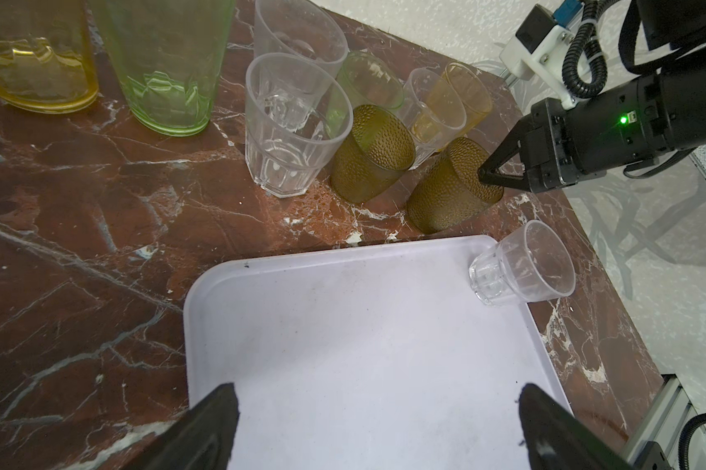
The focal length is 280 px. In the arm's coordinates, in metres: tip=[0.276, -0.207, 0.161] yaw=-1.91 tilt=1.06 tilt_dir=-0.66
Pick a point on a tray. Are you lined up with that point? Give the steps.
Tray: at (378, 370)
Where the gripper would land if it went straight down: (279, 409)
Gap right in the image ≈ 0.082 m
Gap up in the image ≈ 0.028 m
Image right, in the arm's axes = (cos(yaw), sin(yaw)) = (cos(-1.91), sin(-1.91)) = (-0.333, -0.943)
Image up, in the arm's axes = (-sin(yaw), cos(yaw)) = (0.943, -0.333)
Move = gap right · image right + gap up · image up = 0.082 · (-0.333, -0.943) + 0.028 · (0.943, -0.333) = (-0.001, -0.087) m
Target = tip + move = (0.276, -0.207) + (-0.001, -0.087) = (0.275, -0.294) m
Distance to move = √((-0.001)² + (-0.087)²) = 0.087 m
Lined up (within 0.02 m)? 0.087 ≥ 0.02, so no
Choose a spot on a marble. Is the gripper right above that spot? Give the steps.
Marble: at (118, 208)
Where the gripper would land if it went straight down: (279, 409)
Gap right in the image ≈ -0.138 m
Gap up in the image ≈ 0.123 m
Image right, in the arm's axes = (cos(yaw), sin(yaw)) = (cos(-1.91), sin(-1.91)) = (-0.333, -0.943)
Image up, in the arm's axes = (-sin(yaw), cos(yaw)) = (0.943, -0.333)
Move = gap right · image right + gap up · image up = -0.138 · (-0.333, -0.943) + 0.123 · (0.943, -0.333) = (0.162, 0.089) m
Target = tip + move = (0.276, -0.207) + (0.162, 0.089) = (0.438, -0.118) m
Distance to move = √(0.162² + 0.089²) = 0.185 m
Lined up (within 0.02 m)? 0.185 ≥ 0.02, so no
